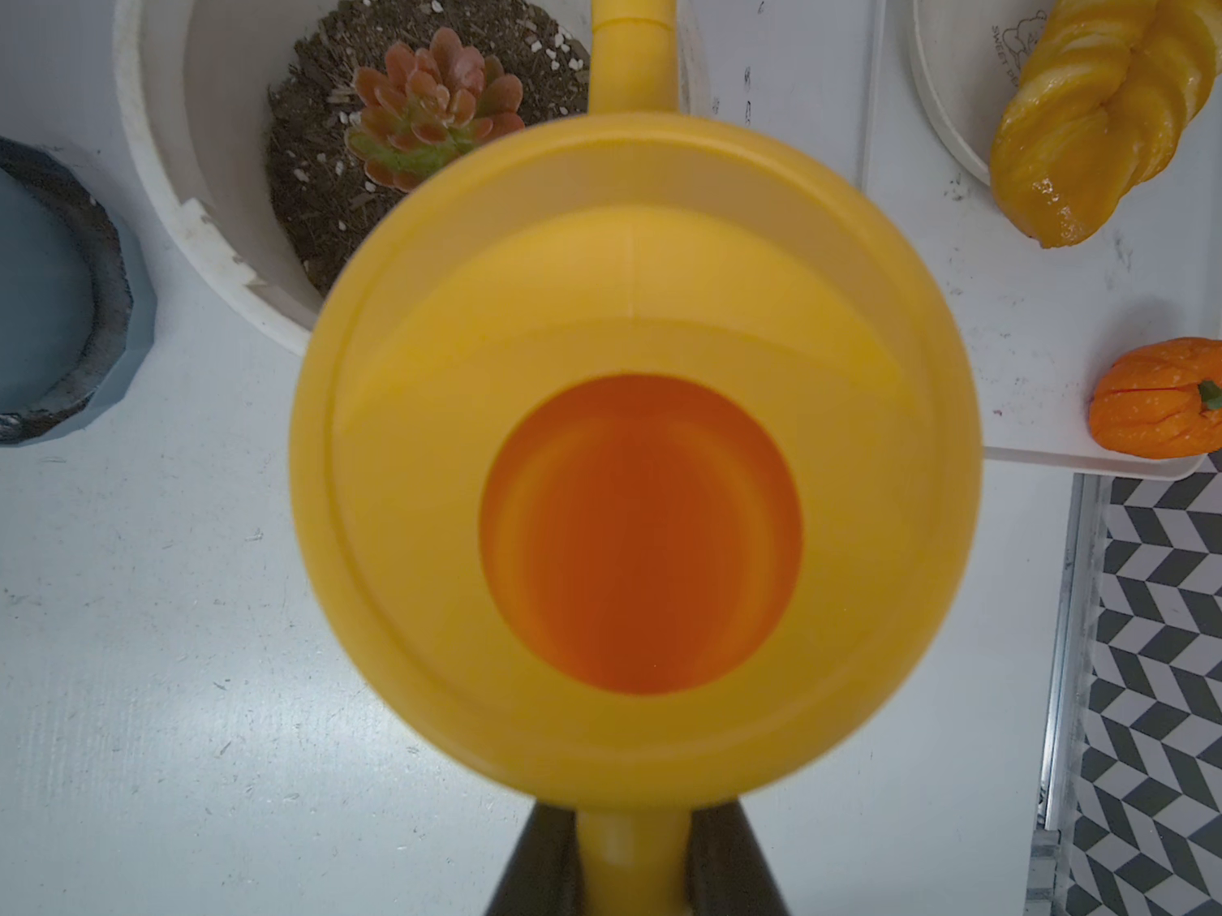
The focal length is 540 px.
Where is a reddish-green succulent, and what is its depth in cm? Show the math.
Location: (432, 109)
Opposite edges: (349, 147), (500, 61)
Span in the image = sqrt((500 - 349)^2 + (147 - 61)^2) = 174 px
Real span ≈ 6.4 cm
Depth = focal length * real span / span in the image = 540 * 6.4 / 174 = 19.9 cm
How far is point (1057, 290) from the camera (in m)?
0.374
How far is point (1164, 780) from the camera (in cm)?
37.1
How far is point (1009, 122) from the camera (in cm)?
30.4
